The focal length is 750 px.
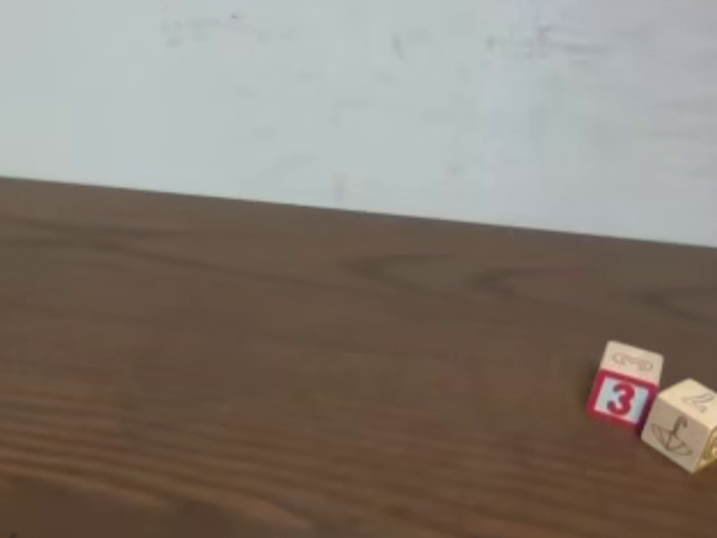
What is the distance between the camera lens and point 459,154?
22.93 inches

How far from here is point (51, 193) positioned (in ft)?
1.959

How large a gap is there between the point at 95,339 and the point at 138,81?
242 millimetres

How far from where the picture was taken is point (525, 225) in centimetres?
60.3

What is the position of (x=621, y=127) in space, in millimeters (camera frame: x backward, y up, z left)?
(-566, 102, -190)

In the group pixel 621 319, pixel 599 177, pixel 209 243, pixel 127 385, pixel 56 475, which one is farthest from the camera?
pixel 599 177

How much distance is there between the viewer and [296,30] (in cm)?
55.0

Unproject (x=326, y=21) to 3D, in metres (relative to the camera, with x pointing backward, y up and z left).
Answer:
(-0.546, 0.176, 0.024)

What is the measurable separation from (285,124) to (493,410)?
291 millimetres

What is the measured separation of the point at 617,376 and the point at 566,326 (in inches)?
3.84

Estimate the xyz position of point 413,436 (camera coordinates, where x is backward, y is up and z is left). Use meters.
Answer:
(-0.370, -0.084, -0.027)

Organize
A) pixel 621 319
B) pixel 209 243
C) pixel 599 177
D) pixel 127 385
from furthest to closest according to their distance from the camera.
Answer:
pixel 599 177, pixel 209 243, pixel 621 319, pixel 127 385

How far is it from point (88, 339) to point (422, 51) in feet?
1.020

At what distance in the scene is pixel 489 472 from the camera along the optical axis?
0.351 meters

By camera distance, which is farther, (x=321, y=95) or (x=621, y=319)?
(x=321, y=95)

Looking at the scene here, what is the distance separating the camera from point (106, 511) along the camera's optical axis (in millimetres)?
305

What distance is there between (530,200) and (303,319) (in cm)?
23.1

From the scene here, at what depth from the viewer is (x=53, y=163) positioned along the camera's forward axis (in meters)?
0.609

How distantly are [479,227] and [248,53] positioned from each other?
8.74 inches

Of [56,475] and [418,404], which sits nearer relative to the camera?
[56,475]

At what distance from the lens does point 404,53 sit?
55.2 cm

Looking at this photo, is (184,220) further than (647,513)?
Yes

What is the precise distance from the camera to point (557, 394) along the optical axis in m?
0.413
